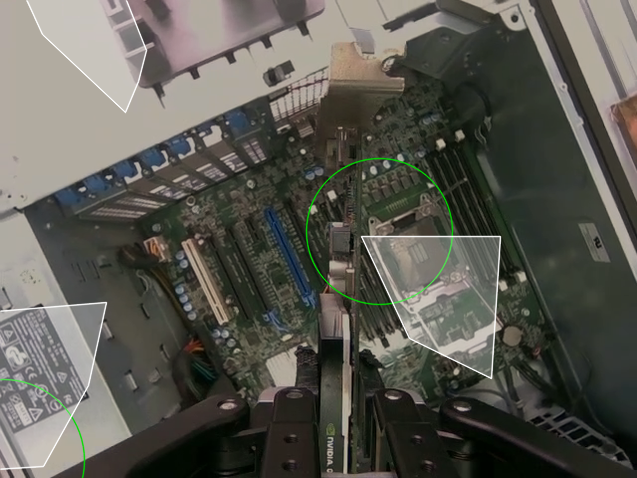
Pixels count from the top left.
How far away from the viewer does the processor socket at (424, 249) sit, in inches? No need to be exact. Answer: 15 inches.
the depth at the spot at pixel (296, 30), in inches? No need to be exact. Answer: 16 inches.
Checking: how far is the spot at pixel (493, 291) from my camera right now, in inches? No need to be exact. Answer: 15 inches.
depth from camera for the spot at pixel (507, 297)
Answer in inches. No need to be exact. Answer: 15 inches.
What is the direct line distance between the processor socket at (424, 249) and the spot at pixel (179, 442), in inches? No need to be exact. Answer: 13 inches.
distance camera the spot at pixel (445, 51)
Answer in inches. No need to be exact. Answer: 11 inches.
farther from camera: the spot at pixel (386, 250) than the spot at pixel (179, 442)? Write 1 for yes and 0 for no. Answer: 1
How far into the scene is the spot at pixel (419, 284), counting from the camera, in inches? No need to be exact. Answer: 15 inches.
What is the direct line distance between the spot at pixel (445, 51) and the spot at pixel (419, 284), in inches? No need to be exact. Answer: 8 inches.
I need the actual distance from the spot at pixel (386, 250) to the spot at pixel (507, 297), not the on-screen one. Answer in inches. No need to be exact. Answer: 5 inches.
